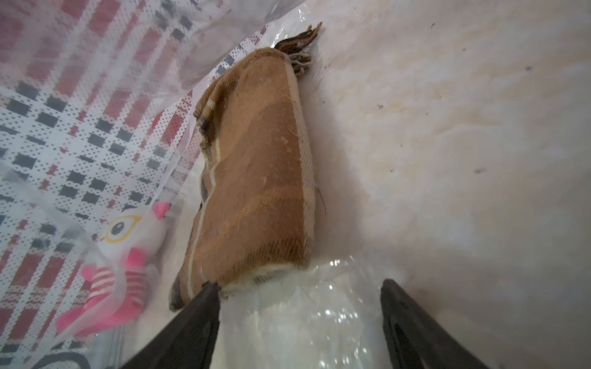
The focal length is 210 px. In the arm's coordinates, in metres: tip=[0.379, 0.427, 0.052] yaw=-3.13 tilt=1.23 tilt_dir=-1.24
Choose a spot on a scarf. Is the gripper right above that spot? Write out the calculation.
Scarf: pixel (255, 179)
Going straight down, the gripper lands at: (340, 309)
Error right in the image ≈ -0.025 m
Error up in the image ≈ 0.069 m
Image right, in the arm's axes = (cos(yaw), sin(yaw)) = (cos(-3.13), sin(-3.13)) = (-1.000, -0.012)
Image up, in the arm's axes = (-sin(yaw), cos(yaw)) = (0.012, -1.000)
Move = error right × image right + error up × image up = -0.025 × (-1.000, -0.012) + 0.069 × (0.012, -1.000) = (0.026, -0.069) m
Target = tip + move = (0.379, 0.427) + (0.026, -0.069) = (0.405, 0.358) m
Length of the move = √(0.026² + (-0.069)²) = 0.074 m
Lined up (within 0.02 m)? 0.074 ≥ 0.02, so no
